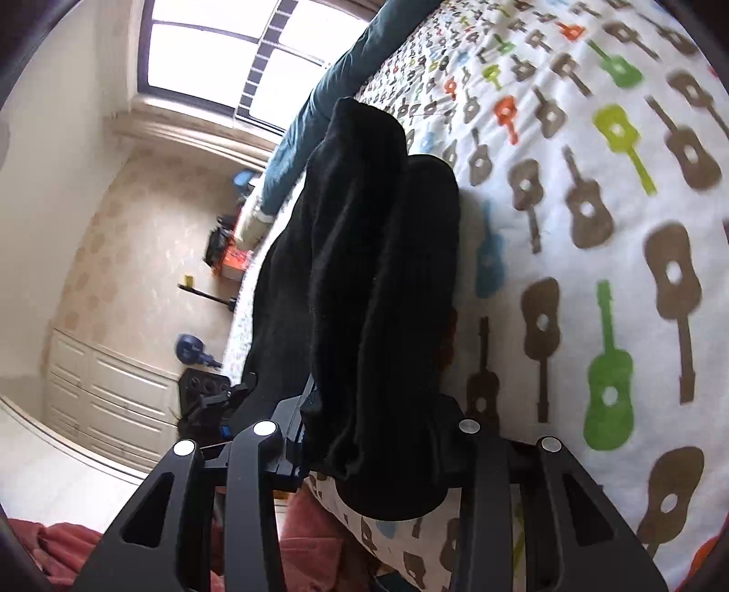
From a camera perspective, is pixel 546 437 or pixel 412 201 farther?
pixel 412 201

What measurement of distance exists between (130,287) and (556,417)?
2680 mm

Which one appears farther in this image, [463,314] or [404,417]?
[463,314]

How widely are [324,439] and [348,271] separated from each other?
0.184 ft

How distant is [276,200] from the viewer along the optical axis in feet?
3.39

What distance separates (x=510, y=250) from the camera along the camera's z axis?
96mm

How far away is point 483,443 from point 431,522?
0.185 feet

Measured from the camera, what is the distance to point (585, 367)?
0.191ft

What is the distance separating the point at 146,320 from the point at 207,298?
1.969 ft

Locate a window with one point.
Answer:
[237, 55]

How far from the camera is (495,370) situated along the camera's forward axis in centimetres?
8.8

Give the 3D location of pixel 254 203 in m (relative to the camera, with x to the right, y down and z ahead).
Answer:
(-0.523, -0.466, 1.154)

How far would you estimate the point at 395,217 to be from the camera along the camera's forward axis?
0.290ft

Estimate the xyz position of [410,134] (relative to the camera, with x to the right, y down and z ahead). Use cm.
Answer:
(3.8, -15.4, 21.7)

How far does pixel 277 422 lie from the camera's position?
8.0cm

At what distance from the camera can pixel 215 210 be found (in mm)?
2182

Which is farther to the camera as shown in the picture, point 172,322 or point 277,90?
point 172,322

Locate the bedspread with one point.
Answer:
[592, 228]

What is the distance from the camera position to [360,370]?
0.267 ft
